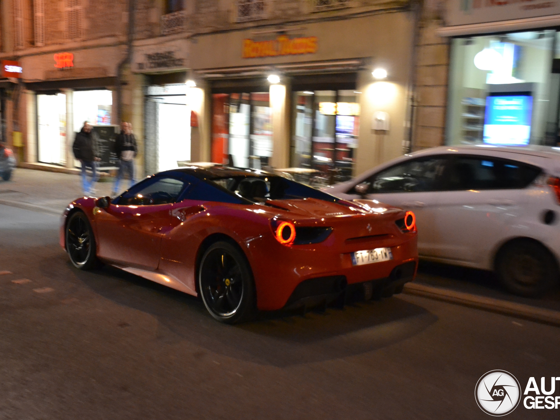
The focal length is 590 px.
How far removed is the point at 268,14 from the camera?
564 inches

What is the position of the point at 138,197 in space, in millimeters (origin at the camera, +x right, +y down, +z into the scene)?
(-1455, -124, 6040)

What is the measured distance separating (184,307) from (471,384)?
105 inches

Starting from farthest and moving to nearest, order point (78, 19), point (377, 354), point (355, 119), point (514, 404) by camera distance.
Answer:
point (78, 19), point (355, 119), point (377, 354), point (514, 404)

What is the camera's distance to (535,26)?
9.79m

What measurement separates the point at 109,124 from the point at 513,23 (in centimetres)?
1357

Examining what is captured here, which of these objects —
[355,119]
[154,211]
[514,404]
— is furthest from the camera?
[355,119]

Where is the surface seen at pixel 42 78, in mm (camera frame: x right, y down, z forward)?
(-9096, -5041, 22371)

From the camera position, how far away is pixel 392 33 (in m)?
11.9

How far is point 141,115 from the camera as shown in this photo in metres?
18.7

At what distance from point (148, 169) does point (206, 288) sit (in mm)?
14437

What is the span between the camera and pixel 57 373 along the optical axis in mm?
3835

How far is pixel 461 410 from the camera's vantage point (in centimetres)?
344

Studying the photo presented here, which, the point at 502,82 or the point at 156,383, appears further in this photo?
the point at 502,82

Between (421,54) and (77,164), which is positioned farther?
(77,164)

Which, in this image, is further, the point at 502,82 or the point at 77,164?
the point at 77,164

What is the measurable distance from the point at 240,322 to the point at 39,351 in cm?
153

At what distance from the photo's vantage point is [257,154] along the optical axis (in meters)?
15.7

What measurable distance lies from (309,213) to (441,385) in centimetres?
168

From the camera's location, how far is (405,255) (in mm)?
5110

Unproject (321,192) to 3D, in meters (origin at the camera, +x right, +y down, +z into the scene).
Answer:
(0.41, -0.17, 5.76)

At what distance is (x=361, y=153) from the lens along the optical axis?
1270cm

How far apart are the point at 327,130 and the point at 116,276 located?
829cm
